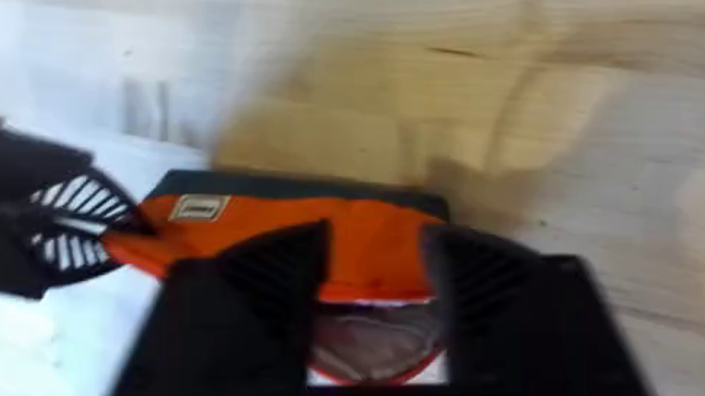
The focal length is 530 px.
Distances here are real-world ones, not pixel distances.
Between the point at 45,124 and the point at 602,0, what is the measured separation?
0.435 metres

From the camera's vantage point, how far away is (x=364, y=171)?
357mm

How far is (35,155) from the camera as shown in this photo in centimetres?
29.5

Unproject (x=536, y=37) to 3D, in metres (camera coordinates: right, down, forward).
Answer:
(0.107, -0.093, 0.304)

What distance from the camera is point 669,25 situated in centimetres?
27.8

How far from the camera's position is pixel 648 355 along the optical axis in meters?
0.308

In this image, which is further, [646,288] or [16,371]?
[16,371]

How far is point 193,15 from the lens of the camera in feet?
1.273

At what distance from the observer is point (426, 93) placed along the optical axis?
0.333 meters

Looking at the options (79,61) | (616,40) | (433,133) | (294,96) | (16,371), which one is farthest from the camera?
(16,371)

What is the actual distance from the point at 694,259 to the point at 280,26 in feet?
0.961

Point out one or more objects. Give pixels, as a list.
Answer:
- bag (366, 251)

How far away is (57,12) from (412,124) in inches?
12.20

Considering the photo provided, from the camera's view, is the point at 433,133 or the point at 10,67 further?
the point at 10,67

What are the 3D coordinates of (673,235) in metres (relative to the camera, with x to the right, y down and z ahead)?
(0.180, 0.021, 0.293)

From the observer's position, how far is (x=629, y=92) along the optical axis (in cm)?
29.0

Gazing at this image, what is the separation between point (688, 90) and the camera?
11.01 inches

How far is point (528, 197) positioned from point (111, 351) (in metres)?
0.377
